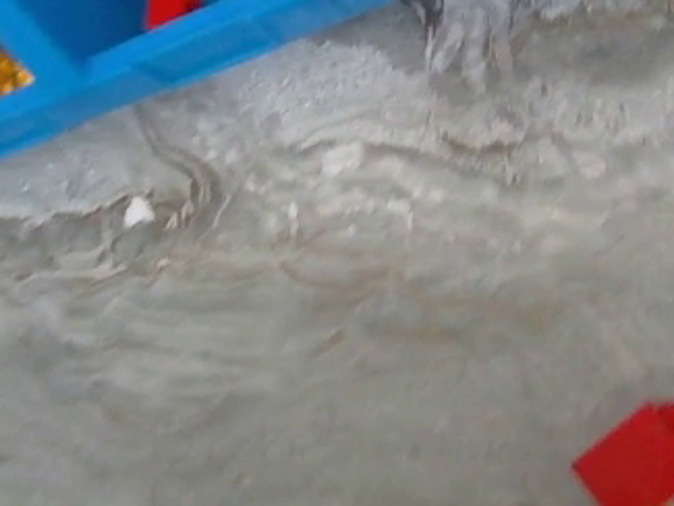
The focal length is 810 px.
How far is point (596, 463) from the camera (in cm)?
29.8
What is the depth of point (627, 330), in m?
0.33
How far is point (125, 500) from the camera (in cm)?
42.4
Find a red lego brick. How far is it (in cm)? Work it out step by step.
Position in the image: (646, 463)
Opposite edges: (618, 426), (673, 496)
Size in pixels = √((673 - 618)² + (496 - 426)²) = 89 px
Actual size ≈ 3.0 cm
Depth = focal length × actual size / size in pixels = 810 × 3.0 / 89 = 27.3 cm
